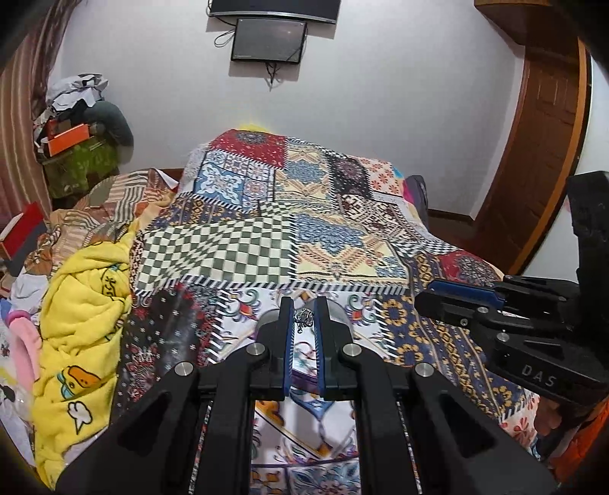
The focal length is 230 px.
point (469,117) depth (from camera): 128 cm
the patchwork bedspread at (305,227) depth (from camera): 36 cm
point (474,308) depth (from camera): 9 cm
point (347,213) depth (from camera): 61 cm
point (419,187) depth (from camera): 146 cm
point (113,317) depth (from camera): 26 cm
